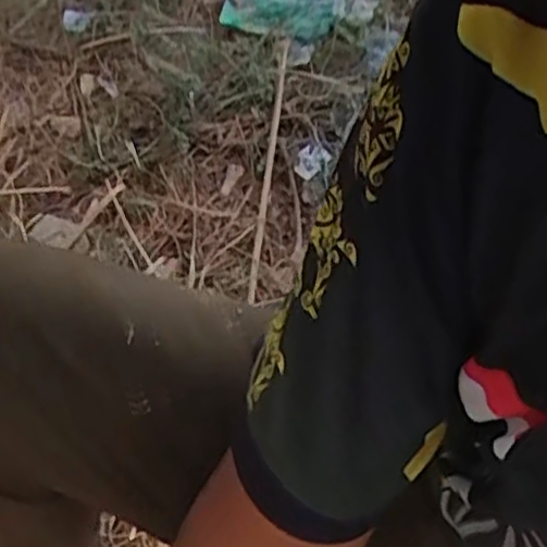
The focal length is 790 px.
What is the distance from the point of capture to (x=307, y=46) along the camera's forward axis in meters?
1.091

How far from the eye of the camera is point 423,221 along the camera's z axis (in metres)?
0.259

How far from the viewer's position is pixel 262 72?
41.34 inches

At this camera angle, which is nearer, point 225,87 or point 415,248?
point 415,248

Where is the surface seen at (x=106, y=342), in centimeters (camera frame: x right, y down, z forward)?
(-9.2, 3.8, 43.7)

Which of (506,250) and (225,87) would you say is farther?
(225,87)

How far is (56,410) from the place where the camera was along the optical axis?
43.9cm

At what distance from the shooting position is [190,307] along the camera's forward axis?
475 mm

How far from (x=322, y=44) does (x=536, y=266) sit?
907 millimetres

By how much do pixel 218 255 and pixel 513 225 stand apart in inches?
28.85

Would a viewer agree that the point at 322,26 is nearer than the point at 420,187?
No

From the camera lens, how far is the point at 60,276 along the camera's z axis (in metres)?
0.466

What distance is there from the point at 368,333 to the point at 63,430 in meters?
0.224

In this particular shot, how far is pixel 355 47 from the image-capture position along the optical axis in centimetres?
107.3

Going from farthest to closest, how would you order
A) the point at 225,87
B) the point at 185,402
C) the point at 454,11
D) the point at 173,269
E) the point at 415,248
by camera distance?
the point at 225,87 > the point at 173,269 > the point at 185,402 > the point at 415,248 > the point at 454,11

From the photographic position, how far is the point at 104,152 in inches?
40.49

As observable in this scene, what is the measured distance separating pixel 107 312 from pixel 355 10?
0.764 meters

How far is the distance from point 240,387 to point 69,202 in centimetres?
61.8

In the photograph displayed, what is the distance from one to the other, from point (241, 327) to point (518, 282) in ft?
0.832

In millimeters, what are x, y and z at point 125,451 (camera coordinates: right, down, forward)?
(-86, 104, 462)

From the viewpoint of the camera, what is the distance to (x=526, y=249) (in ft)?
0.777

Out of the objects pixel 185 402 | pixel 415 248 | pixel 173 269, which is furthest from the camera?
pixel 173 269

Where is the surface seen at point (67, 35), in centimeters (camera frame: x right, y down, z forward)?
(-28.2, -32.6, 111.8)
